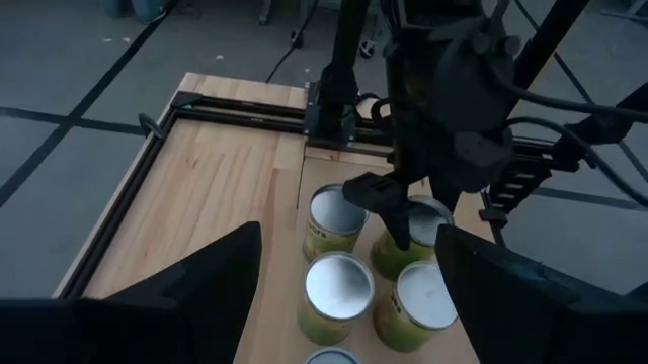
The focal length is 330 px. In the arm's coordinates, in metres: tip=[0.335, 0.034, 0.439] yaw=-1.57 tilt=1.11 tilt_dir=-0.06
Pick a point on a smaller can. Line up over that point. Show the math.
Smaller can: at (336, 217)
Going straight down, the gripper lands: below the image
Offset right in the image ≈ 0.024 m
Offset up in the image ≈ 0.166 m
Image right, in the arm's axes = (cos(yaw), sin(yaw)) = (cos(-1.57), sin(-1.57)) = (0.001, -1.000)
Image up, in the arm's axes = (-sin(yaw), cos(yaw)) = (1.000, 0.001)
Move = offset right × image right + offset up × image up = 0.024 × (0.001, -1.000) + 0.166 × (1.000, 0.001) = (0.166, -0.024) m
New position = tip + move = (0.335, 0.034) + (0.166, -0.024) = (0.501, 0.010) m
Length of the move = √(0.166² + (-0.024)²) = 0.168 m
Already lined up (within 0.02 m)? 0.168 ≥ 0.02, so no
